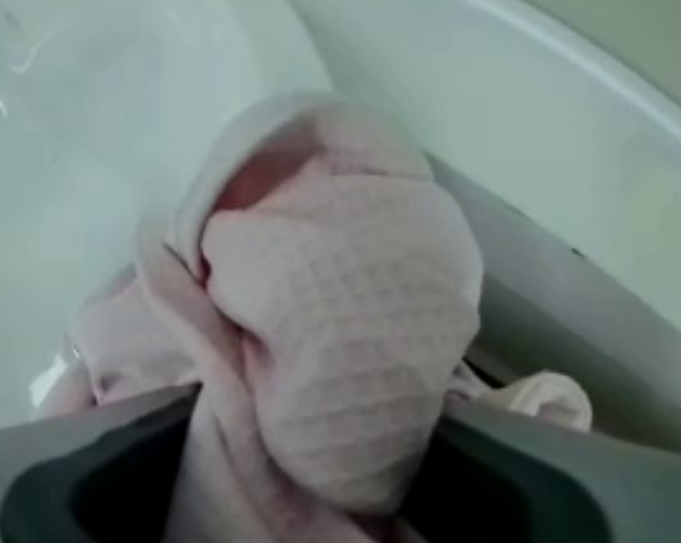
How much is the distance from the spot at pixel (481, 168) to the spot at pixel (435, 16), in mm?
162 millimeters

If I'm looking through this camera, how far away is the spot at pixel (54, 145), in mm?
470 millimeters

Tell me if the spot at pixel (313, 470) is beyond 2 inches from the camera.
yes

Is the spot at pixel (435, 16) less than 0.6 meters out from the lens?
yes

